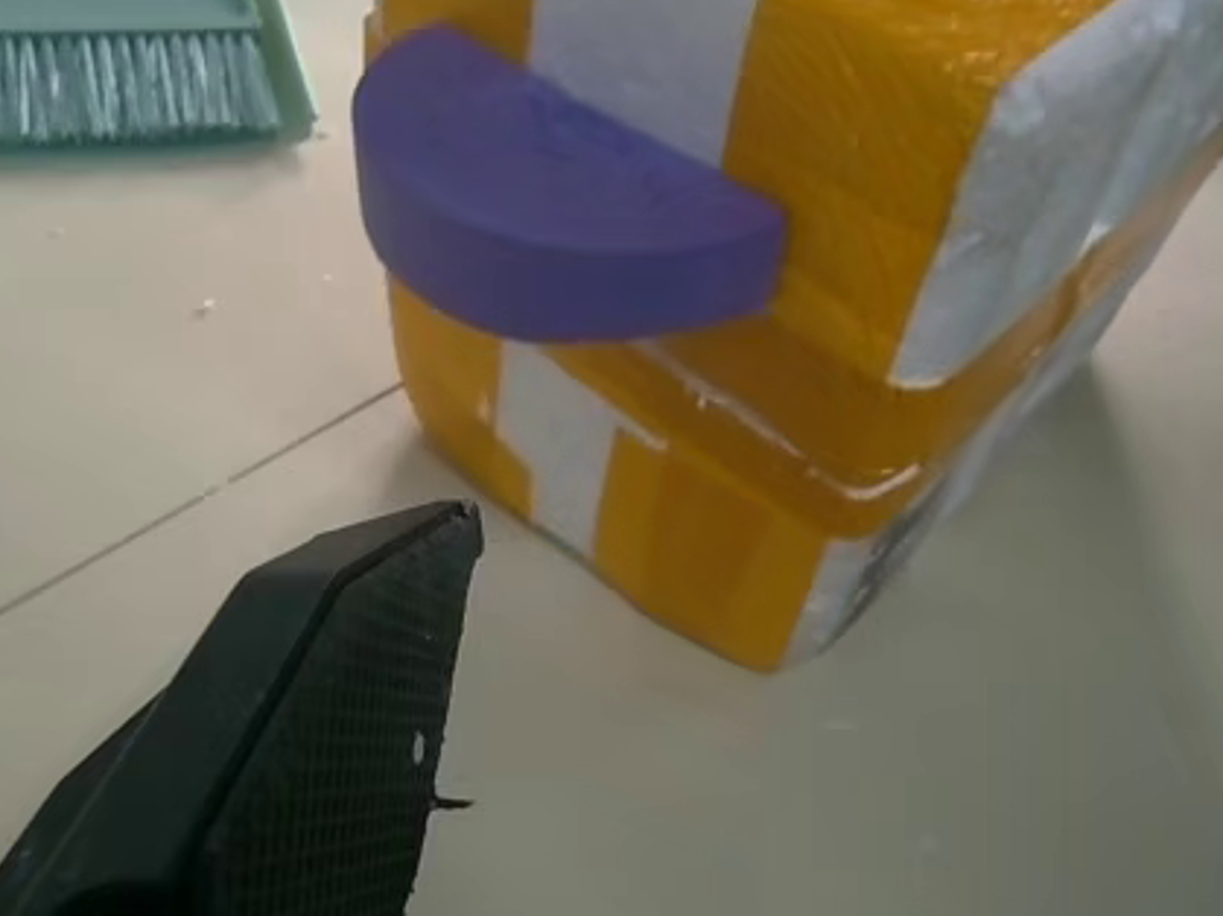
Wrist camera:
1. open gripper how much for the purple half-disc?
Roughly 2 inches.
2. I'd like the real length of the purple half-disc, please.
Roughly 3 inches.
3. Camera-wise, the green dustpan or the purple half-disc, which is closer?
The purple half-disc.
